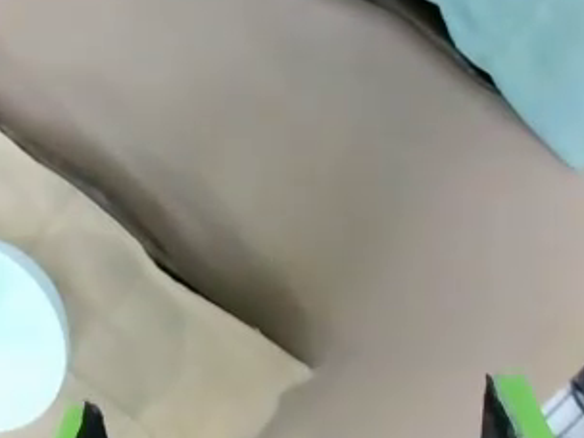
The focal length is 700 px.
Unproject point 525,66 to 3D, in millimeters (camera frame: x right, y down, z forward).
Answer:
(123, -78, 346)

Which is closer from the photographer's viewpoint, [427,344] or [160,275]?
[160,275]

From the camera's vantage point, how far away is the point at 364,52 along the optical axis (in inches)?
14.18

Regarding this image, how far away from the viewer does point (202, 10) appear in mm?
351

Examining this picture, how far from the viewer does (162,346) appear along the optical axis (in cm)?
39.1

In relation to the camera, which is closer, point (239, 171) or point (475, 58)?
point (475, 58)

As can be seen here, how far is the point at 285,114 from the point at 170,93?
0.063 metres

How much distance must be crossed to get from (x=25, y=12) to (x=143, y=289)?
16.6cm

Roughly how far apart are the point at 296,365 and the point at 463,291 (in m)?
0.107

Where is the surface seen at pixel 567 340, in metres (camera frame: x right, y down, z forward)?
(0.174, 0.079, 0.414)

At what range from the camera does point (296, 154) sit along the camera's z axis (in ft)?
1.230

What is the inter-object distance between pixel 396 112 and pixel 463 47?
52mm

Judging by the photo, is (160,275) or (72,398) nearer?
(160,275)

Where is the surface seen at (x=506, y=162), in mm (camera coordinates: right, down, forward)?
(121, -31, 380)

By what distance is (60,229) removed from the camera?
1.205 feet

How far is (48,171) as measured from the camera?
1.127ft

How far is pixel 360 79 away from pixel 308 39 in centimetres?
3.5

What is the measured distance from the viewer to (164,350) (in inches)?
15.41

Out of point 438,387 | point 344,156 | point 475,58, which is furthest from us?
point 438,387

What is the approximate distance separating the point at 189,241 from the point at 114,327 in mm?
68

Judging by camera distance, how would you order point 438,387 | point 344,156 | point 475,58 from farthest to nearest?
point 438,387 → point 344,156 → point 475,58

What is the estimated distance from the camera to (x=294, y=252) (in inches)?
15.40

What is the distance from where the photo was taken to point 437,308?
0.404 metres
